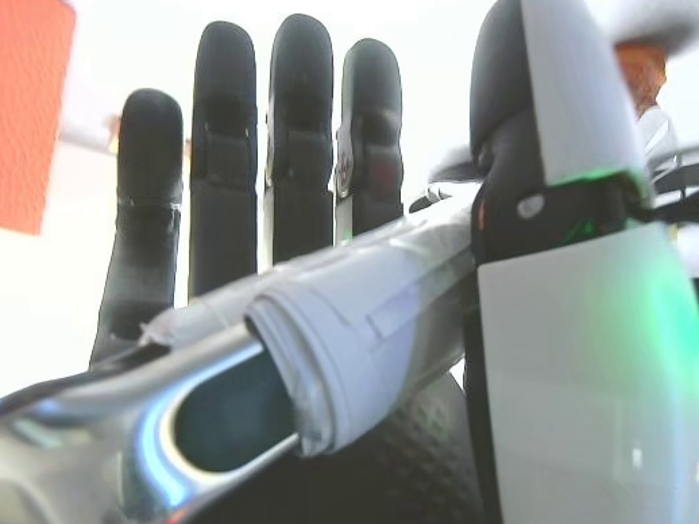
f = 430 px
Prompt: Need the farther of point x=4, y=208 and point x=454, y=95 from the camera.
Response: point x=454, y=95

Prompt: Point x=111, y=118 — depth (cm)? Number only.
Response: 32.8

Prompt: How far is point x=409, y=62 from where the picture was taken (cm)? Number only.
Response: 22.8

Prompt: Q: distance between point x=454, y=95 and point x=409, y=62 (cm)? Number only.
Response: 3.7

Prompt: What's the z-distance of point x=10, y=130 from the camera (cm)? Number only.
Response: 18.9

